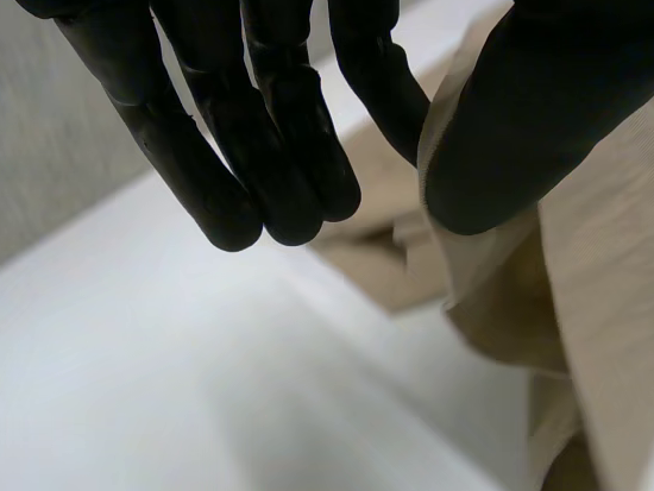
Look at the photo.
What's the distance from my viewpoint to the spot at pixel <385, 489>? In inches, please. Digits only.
9

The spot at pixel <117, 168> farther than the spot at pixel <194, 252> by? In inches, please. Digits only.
8

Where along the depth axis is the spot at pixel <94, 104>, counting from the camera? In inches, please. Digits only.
25

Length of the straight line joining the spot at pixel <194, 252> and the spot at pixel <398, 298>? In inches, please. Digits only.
9

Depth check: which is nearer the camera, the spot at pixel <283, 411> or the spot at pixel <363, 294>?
spot at pixel <283, 411>

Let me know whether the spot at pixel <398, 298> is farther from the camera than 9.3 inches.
Yes

